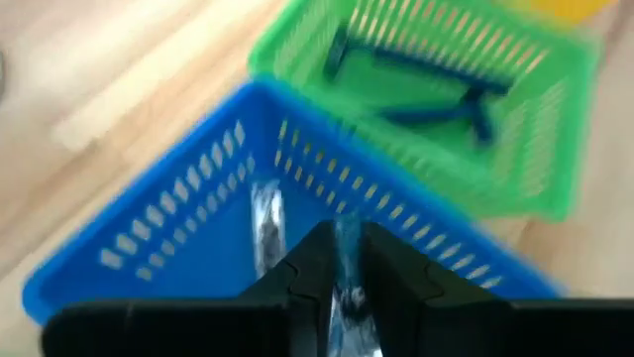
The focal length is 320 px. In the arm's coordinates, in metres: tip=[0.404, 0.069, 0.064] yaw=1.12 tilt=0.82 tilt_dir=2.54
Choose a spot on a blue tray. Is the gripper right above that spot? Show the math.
Blue tray: pixel (163, 247)
Going straight down, the gripper lands at: (320, 272)
Error right in the picture ≈ -0.075 m
Error up in the picture ≈ 0.006 m
Picture right, in the arm's axes = (cos(yaw), sin(yaw)) = (cos(1.12), sin(1.12)) = (0.436, 0.900)
Picture up, in the arm's axes = (-sin(yaw), cos(yaw)) = (-0.900, 0.436)
Move = error right × picture right + error up × picture up = -0.075 × (0.436, 0.900) + 0.006 × (-0.900, 0.436) = (-0.038, -0.065) m
Goal = tip + move = (0.404, 0.069) + (-0.038, -0.065) = (0.366, 0.004) m
Length of the move = √((-0.038)² + (-0.065)²) = 0.075 m
Lined up (within 0.02 m)? 0.075 ≥ 0.02, so no
